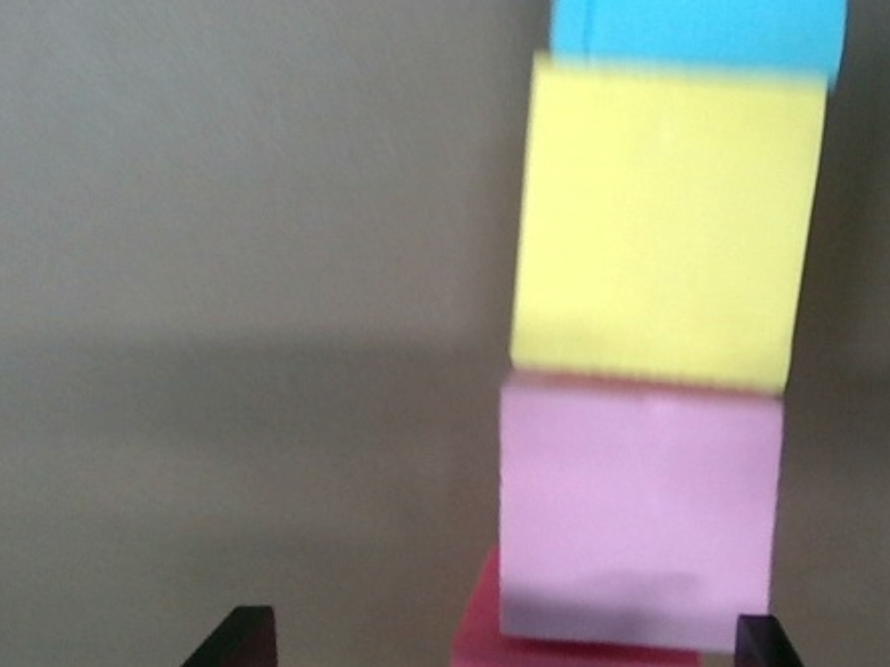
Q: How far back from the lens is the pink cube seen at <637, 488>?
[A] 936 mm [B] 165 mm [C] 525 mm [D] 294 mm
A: B
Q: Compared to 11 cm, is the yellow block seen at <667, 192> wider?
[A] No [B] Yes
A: A
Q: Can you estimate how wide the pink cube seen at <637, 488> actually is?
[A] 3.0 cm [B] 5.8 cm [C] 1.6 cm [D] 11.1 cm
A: B
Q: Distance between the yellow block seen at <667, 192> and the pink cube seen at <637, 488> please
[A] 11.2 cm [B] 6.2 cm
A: B
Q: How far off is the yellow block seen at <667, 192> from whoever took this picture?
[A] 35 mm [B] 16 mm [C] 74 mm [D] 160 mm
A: D
